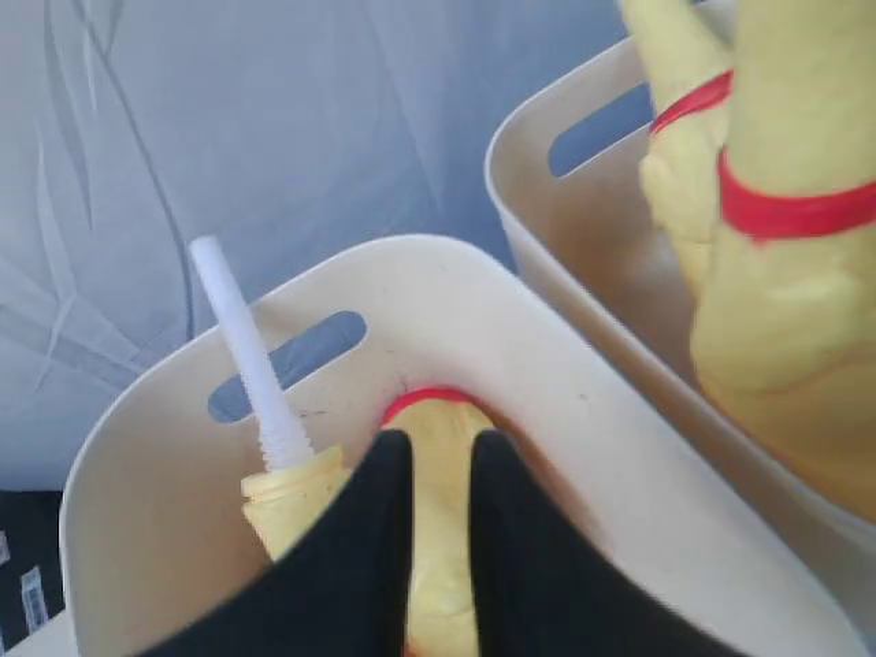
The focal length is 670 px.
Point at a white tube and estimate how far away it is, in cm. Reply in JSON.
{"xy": [284, 441], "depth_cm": 24.6}
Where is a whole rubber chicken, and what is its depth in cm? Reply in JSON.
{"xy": [783, 342], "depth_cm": 15.9}
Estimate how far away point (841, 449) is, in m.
0.172
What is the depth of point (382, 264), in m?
0.288
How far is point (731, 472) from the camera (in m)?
0.202
